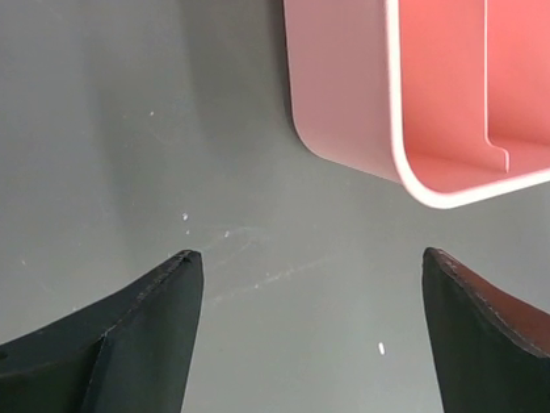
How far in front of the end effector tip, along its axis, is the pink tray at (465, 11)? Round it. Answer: Around 11 centimeters to go.
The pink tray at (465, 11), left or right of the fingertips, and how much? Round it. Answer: Just about 6 centimeters to the right.
